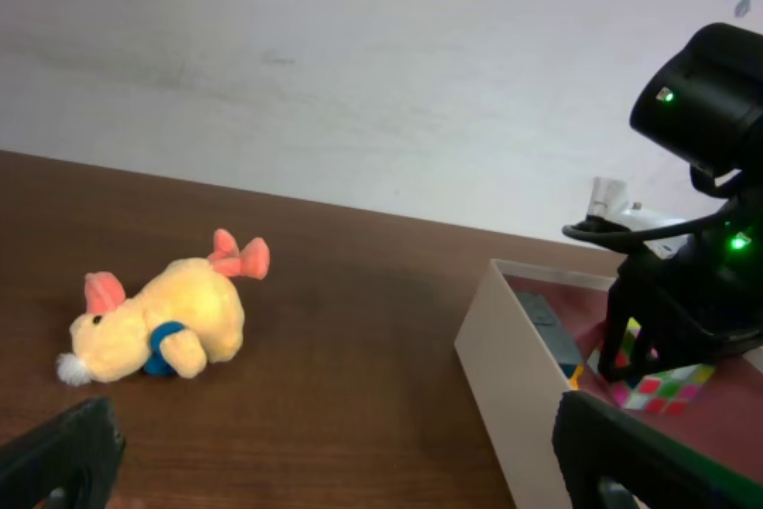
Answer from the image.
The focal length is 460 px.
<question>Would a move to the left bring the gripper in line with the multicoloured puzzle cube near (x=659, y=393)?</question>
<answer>no</answer>
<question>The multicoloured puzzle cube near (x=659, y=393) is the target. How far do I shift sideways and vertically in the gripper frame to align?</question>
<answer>To line the gripper up with the multicoloured puzzle cube near (x=659, y=393) in its own frame, it should move 25.9 cm right and 19.2 cm down.</answer>
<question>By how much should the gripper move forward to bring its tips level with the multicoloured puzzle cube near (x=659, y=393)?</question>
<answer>The multicoloured puzzle cube near (x=659, y=393) is 21.3 cm ahead.</answer>
